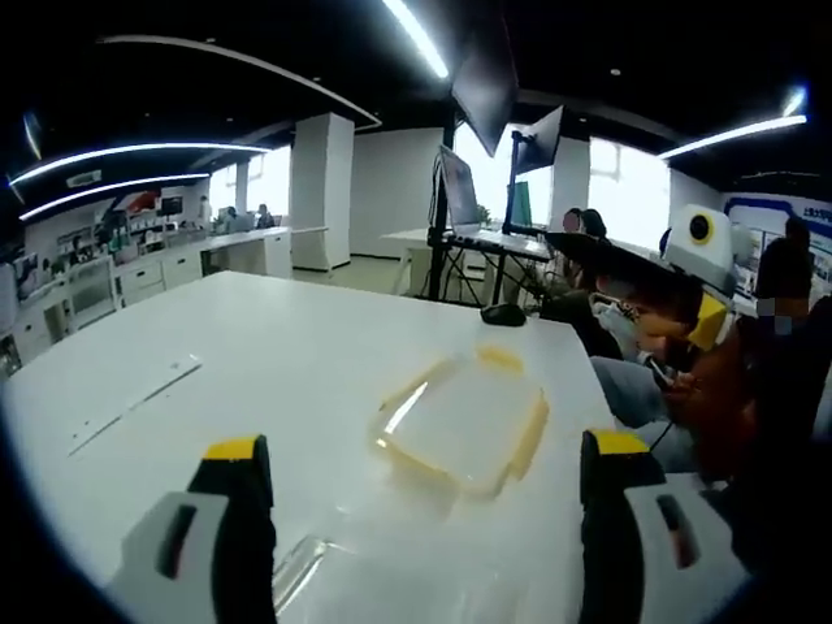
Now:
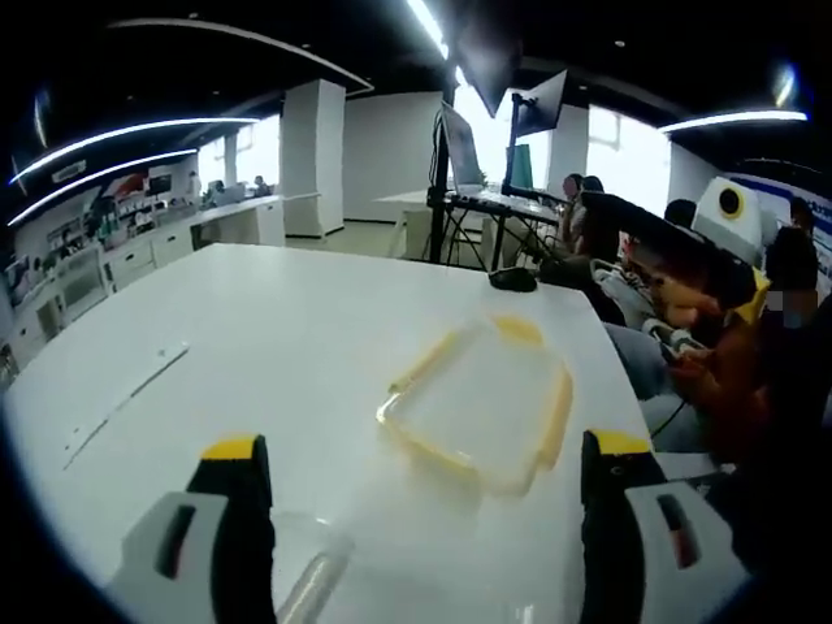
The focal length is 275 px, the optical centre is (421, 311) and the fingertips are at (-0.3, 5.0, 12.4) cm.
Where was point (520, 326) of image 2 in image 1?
[503, 357]
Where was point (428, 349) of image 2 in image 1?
[417, 374]
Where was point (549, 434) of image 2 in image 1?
[520, 450]
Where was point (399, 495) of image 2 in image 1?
[385, 497]
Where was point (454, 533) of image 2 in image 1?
[428, 529]
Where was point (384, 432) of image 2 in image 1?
[373, 443]
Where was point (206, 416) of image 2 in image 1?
[212, 422]
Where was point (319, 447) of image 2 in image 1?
[315, 454]
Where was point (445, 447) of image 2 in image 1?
[426, 457]
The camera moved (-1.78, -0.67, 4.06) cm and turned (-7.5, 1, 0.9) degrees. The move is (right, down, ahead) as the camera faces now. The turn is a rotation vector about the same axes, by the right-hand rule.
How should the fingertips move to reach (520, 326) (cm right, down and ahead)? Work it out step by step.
Same point in image 1: (503, 357)
Lens distortion: small
Corrected for the turn = (503, 357) rotated by (7.5, -1, -0.9) degrees = (497, 319)
Parallax in x = 497 - 520 = -23 px
Pixels from centre = 497 - 421 = 76 px
Depth = (focal length * move right - pixels from centre * move ahead) / parallax = (275 * (-1.78) - 76 * 4.06) / (-23) = (-489.5 - 308.56) / (-23) = -798.06 / (-23) = 34.7 cm
Right of the camera: about 13.2 cm
Down from the camera: about 2.1 cm
Offset = (right, down, depth) - fingertips = (13.2, 2.1, 34.7) - (-0.3, 5.0, 12.4) = (13.5, -2.9, 22.3) cm
Between the fingers? no
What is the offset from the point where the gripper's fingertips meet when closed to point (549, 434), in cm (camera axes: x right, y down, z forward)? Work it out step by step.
Same point in image 1: (520, 450)
Lens distortion: too large to triangulate
Depth by eye: about 19.7 cm
Right of the camera: about 10.8 cm
Down from the camera: about 10.5 cm
Offset = (right, down, depth) - fingertips = (10.8, 10.5, 19.7) - (-0.3, 5.0, 12.4) = (11.1, 5.5, 7.3) cm
Between the fingers? no
